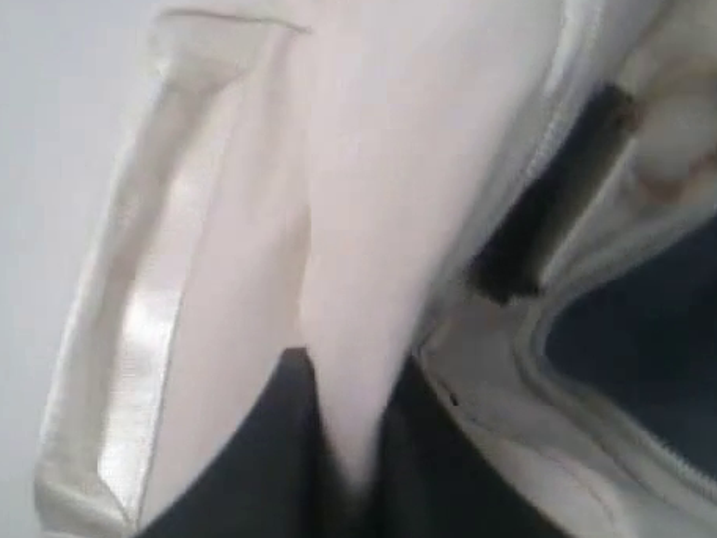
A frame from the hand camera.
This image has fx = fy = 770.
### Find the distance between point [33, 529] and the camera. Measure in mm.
204 mm from the camera.

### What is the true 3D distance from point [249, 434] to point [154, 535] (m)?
Best guess: 0.021 m.

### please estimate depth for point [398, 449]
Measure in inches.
Roughly 3.5 in from the viewpoint.

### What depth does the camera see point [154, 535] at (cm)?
7.2 cm from the camera.

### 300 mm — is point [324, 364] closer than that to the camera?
Yes.

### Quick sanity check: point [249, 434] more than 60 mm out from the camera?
Yes.

